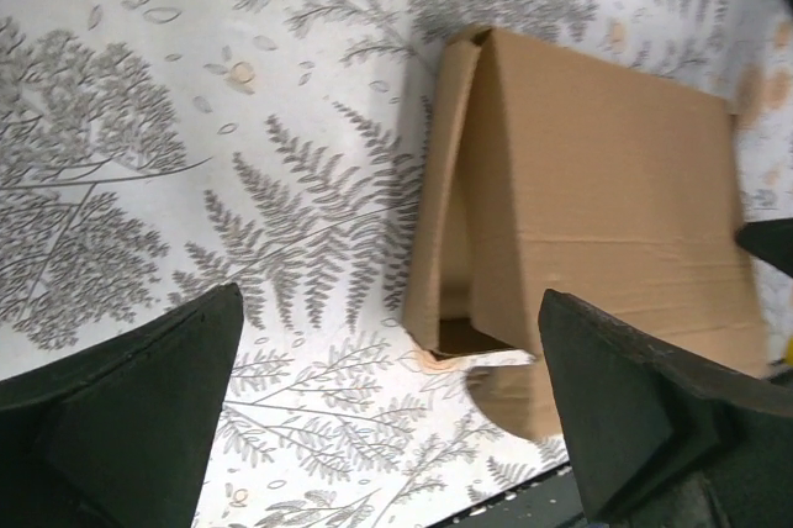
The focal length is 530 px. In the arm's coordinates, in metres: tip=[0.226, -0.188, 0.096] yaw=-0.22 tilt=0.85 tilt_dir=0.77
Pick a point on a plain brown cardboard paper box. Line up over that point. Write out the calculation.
Plain brown cardboard paper box: pixel (582, 200)
Where the gripper would land: (284, 248)
Offset right in the image ≈ 0.111 m
Offset up in the image ≈ 0.019 m
Image right, in the arm's axes = (cos(yaw), sin(yaw)) = (cos(-0.22), sin(-0.22)) = (0.976, -0.218)
Image up, in the arm's axes = (-sin(yaw), cos(yaw)) = (0.218, 0.976)
Move = offset right · image right + offset up · image up = 0.111 · (0.976, -0.218) + 0.019 · (0.218, 0.976) = (0.112, -0.006) m
Target = tip + move = (0.226, -0.188) + (0.112, -0.006) = (0.338, -0.194) m
Length of the move = √(0.112² + (-0.006)²) = 0.112 m
Lined up before moving (within 0.02 m)? 0.112 ≥ 0.02, so no
